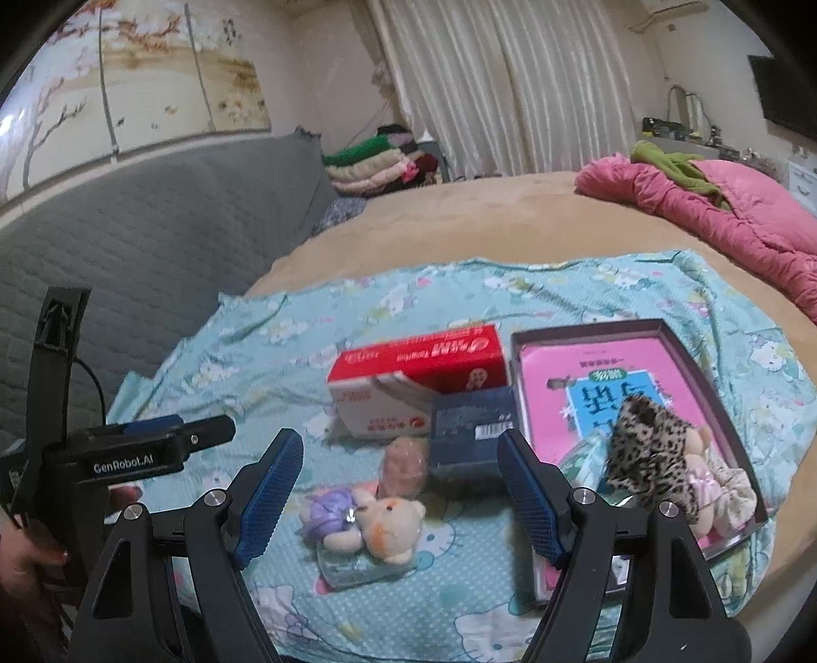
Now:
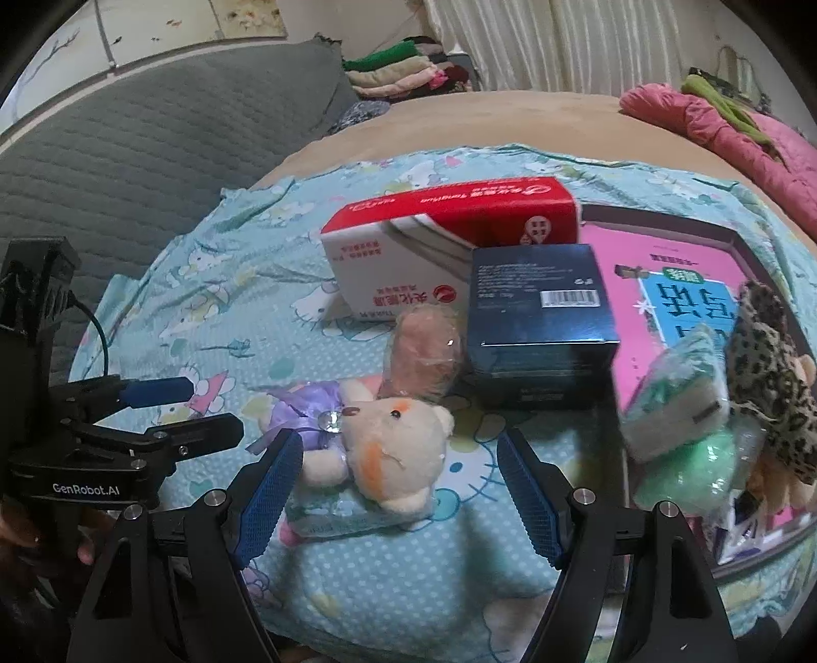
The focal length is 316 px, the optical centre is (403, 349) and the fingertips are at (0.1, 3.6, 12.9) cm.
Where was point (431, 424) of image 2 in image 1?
[411, 512]
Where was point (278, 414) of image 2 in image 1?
[314, 511]
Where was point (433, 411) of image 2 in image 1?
[412, 504]
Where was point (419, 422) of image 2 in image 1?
[404, 511]
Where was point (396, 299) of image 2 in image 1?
[383, 426]
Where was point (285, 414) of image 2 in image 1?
[319, 511]
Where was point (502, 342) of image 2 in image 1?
[450, 464]
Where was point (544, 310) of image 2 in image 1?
[476, 441]
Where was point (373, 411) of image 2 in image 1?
[375, 508]
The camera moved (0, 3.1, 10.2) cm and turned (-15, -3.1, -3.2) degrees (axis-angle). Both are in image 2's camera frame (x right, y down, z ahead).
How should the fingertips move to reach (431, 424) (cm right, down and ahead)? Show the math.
In image 1: (411, 512)
Lens distortion: too large to triangulate
Estimated depth ≈ 14.2 cm
Right of the camera = (x - centre x) * depth / focal length = (431 - 403) * 14.2 / 316 = 1.3 cm
Down from the camera = (y - centre y) * depth / focal length = (424 - 349) * 14.2 / 316 = 3.4 cm
Offset = (right, down, depth) - fingertips = (1.3, 3.4, 14.2) - (0.1, 3.6, 12.9) = (1.2, -0.2, 1.3) cm
Between the fingers? maybe
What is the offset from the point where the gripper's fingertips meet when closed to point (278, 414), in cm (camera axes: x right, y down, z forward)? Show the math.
In image 1: (314, 511)
Lens distortion: too large to triangulate
Estimated depth ≈ 15.0 cm
Right of the camera ≈ -6.3 cm
Down from the camera ≈ 3.4 cm
Offset = (right, down, depth) - fingertips = (-6.3, 3.4, 15.0) - (0.1, 3.6, 12.9) = (-6.4, -0.2, 2.1) cm
Between the fingers? no
